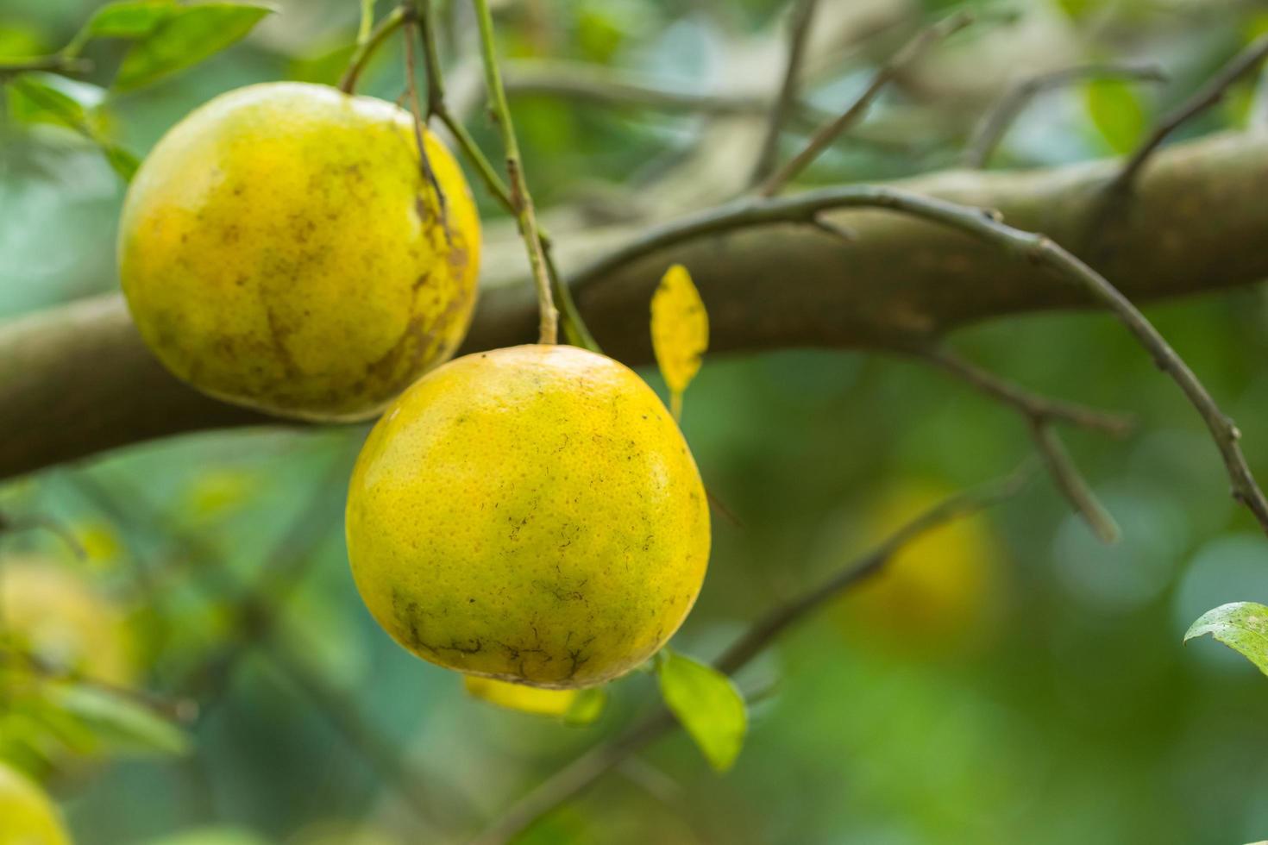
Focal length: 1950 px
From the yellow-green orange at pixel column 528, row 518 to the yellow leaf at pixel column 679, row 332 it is 7.6 centimeters.
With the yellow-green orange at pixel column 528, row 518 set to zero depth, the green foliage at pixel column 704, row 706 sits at 7.5 centimeters.
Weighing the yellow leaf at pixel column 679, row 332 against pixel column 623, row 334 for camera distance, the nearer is the yellow leaf at pixel column 679, row 332.
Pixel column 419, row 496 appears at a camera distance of 37.6 centimeters.
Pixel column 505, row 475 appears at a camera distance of 37.3 centimeters.
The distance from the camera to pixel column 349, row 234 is 41.0 centimeters.
